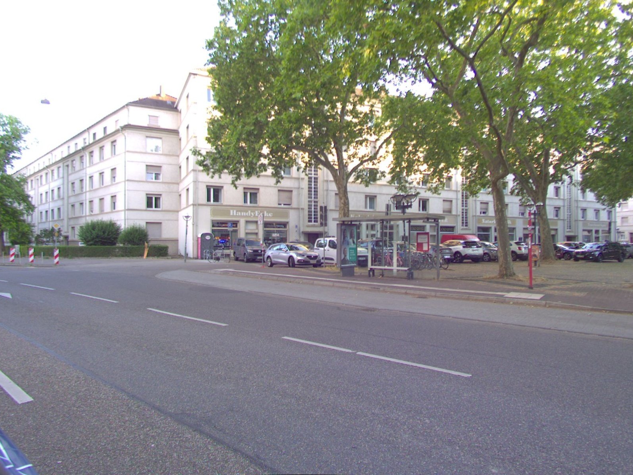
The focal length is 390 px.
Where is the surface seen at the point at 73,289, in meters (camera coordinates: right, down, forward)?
(-8.14, 1.70, 12.97)

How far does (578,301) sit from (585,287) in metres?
2.88

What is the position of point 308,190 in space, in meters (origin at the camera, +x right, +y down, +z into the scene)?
(-0.87, -4.69, 41.00)

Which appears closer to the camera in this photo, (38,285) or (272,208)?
(38,285)

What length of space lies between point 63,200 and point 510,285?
61.9m

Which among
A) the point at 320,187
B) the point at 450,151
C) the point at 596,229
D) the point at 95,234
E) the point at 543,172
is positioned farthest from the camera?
the point at 596,229

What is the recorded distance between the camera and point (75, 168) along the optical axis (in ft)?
173

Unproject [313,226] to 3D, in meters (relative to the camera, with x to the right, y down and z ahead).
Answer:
(-0.33, -1.09, 40.94)

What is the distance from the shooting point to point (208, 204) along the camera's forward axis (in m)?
36.1

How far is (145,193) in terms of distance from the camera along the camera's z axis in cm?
4176

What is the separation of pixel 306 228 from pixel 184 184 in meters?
12.9

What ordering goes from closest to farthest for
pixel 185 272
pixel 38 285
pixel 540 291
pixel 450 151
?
pixel 540 291 < pixel 38 285 < pixel 185 272 < pixel 450 151

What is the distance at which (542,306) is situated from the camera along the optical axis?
10.4 meters

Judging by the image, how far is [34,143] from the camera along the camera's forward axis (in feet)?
164

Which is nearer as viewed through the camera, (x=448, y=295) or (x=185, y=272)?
(x=448, y=295)

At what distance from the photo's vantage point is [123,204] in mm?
41355

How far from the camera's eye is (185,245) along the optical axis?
38.7 metres

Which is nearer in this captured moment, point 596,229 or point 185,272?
point 185,272

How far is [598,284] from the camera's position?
535 inches

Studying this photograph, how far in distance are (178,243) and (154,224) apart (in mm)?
3218

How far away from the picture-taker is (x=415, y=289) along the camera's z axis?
43.0ft

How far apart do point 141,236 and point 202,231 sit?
5.83 m

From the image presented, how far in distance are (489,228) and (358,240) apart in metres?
41.3
